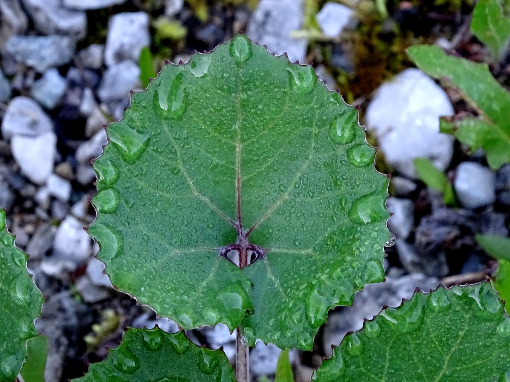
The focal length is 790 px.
Depth reading at the small gravel stone located at <411, 121> in centimetres? Digits only.
20.2
What's the camera depth reading for the green leaf located at <240, 195> in centimetres? Digits only.
15.6
How wide must the gripper open to fit around the smaller green leaf located at <434, 178> in centimetres? Digits only.
0.5
Which object has the greater depth, the gray pebble located at <41, 50> or the large water droplet located at <173, 98>?
gray pebble
Give me the depth of the smaller green leaf located at <434, 178>. Use centimetres. Digits only.
19.5
Before I do anything, I need to know how wide the gray pebble located at <41, 50> is. Use centimetres. Digits only.
1.0
Longest side of the smaller green leaf located at <434, 178> — how long in centimetres? Digits only.
1.5
